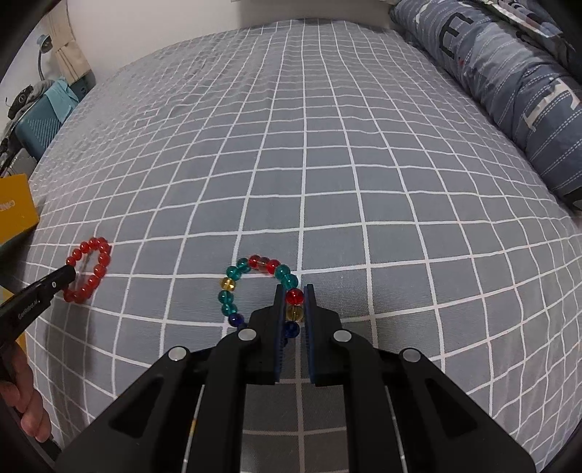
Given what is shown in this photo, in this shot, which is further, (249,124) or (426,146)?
(249,124)

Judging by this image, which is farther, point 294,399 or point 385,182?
point 385,182

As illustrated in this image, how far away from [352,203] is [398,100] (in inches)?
10.79

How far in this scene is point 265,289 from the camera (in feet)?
0.49

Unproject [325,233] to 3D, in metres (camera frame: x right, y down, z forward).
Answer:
(0.022, -0.003, 0.173)

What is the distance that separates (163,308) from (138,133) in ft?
1.14

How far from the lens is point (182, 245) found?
0.567 ft

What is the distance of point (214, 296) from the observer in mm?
149

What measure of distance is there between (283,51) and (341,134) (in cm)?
43.0

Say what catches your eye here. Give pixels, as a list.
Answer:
- multicoloured bracelet (255, 287)

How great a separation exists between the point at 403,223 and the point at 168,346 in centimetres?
20.8

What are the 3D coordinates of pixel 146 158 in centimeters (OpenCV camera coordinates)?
(-21.5, -11.2, 25.3)

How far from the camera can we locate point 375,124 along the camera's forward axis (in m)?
0.26

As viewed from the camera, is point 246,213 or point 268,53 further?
point 268,53

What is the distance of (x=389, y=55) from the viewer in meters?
0.43

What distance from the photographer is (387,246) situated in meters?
0.16

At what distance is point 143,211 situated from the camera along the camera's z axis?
198mm

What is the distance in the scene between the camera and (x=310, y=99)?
308 mm
